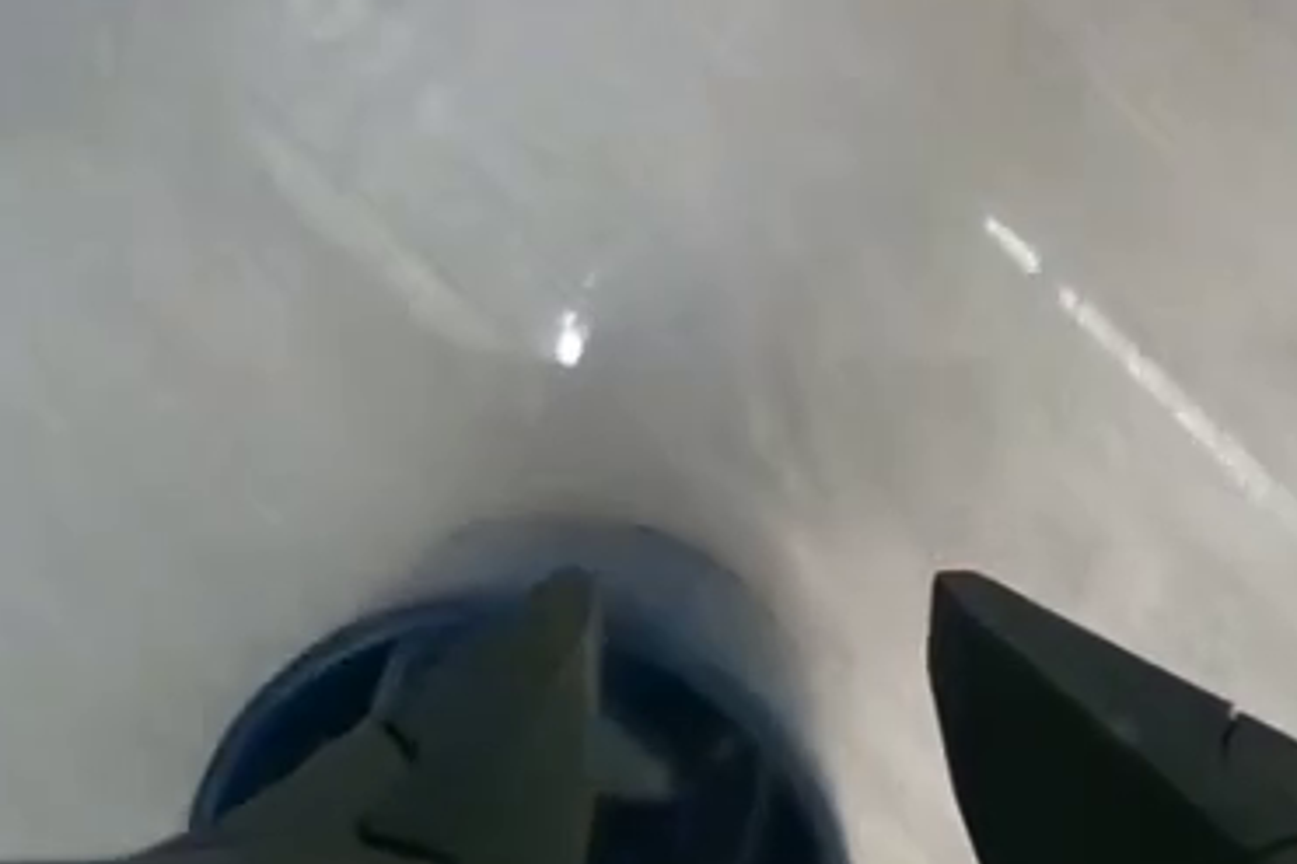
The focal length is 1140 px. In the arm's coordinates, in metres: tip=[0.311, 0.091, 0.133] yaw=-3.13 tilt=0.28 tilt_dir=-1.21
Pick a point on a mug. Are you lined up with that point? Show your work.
Mug: pixel (714, 778)
Going straight down, the gripper lands at: (800, 456)
Error right in the image ≈ -0.016 m
Error up in the image ≈ -0.065 m
Image right, in the arm's axes = (cos(yaw), sin(yaw)) = (cos(-3.13), sin(-3.13)) = (-1.000, -0.012)
Image up, in the arm's axes = (-sin(yaw), cos(yaw)) = (0.012, -1.000)
Move = error right × image right + error up × image up = -0.016 × (-1.000, -0.012) + (-0.065) × (0.012, -1.000) = (0.015, 0.065) m
Goal = tip + move = (0.311, 0.091) + (0.015, 0.065) = (0.326, 0.156) m
Distance to move = √(0.015² + 0.065²) = 0.067 m
Lined up (within 0.02 m)? 0.067 ≥ 0.02, so no
